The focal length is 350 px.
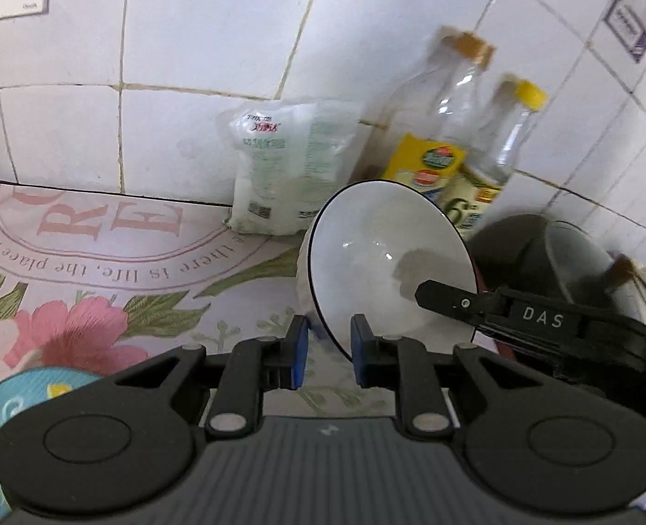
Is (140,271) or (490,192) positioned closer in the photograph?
(140,271)

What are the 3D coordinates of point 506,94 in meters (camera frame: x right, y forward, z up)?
(0.194, 0.298, 0.175)

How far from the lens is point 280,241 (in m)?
0.366

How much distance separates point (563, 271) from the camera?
1.252 feet

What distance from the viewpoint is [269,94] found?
0.286m

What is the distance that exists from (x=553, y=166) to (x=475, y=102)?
24.3cm

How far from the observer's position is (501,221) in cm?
49.7

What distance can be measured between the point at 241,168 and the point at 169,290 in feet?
0.437

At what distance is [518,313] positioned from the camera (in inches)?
7.33

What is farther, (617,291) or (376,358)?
(617,291)

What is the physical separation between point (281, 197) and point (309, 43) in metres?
0.146

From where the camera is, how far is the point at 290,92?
288 millimetres

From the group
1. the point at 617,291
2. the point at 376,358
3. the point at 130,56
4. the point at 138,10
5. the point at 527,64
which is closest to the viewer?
the point at 376,358

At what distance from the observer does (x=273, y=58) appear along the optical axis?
0.847 ft

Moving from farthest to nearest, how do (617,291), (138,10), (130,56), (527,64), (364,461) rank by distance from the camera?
(617,291) > (527,64) > (130,56) > (138,10) > (364,461)

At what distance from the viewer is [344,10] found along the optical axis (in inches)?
9.03

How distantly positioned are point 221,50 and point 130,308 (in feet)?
0.770

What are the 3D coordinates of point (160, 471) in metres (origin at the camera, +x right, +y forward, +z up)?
(-0.027, 0.046, -0.036)

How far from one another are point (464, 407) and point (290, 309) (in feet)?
0.828

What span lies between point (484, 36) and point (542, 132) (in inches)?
6.93

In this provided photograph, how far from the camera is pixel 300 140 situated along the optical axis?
0.980 feet

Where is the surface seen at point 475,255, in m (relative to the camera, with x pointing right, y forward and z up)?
(0.257, 0.547, 0.009)

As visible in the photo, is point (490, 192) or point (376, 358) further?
point (490, 192)
